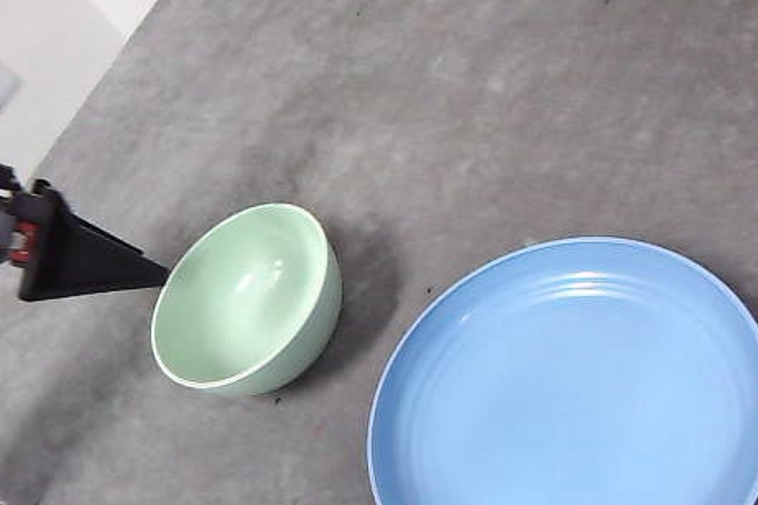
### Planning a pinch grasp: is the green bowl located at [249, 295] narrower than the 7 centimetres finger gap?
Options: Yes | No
No

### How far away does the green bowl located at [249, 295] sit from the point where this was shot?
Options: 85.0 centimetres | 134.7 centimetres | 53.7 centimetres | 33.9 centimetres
53.7 centimetres

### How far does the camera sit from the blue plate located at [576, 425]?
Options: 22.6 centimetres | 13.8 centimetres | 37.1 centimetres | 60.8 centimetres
37.1 centimetres

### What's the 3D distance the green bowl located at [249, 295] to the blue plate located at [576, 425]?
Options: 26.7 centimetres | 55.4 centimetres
26.7 centimetres

